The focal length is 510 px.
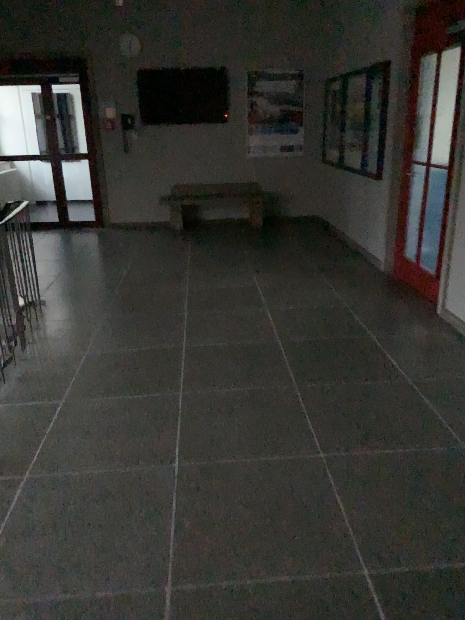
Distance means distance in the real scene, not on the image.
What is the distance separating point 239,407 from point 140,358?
94cm

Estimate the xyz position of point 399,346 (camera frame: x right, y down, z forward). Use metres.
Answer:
(1.16, 0.30, 3.53)

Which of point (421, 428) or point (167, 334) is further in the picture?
point (167, 334)

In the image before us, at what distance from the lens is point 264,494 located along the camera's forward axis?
2188mm

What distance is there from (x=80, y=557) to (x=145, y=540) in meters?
0.24

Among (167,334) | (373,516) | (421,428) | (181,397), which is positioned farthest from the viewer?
(167,334)

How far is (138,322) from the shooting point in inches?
162

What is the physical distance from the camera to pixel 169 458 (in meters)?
2.45

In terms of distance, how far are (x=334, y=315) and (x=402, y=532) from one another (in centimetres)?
229

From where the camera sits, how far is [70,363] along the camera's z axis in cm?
345

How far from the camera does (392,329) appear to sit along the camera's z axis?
381 centimetres

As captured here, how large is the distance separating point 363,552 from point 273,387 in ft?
4.16

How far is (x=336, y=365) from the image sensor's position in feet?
10.8

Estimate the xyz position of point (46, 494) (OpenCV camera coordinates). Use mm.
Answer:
(-806, 829, 2234)

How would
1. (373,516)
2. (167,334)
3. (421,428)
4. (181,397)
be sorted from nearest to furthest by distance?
(373,516) < (421,428) < (181,397) < (167,334)

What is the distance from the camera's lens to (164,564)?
1.86 m

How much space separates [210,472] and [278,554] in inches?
21.7

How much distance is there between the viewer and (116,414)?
111 inches

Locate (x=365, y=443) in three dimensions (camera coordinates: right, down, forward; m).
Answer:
(0.65, 0.68, 2.51)

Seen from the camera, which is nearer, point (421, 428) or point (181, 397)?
point (421, 428)

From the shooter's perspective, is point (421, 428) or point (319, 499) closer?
point (319, 499)

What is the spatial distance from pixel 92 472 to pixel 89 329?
70.8 inches

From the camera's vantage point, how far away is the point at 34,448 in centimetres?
257
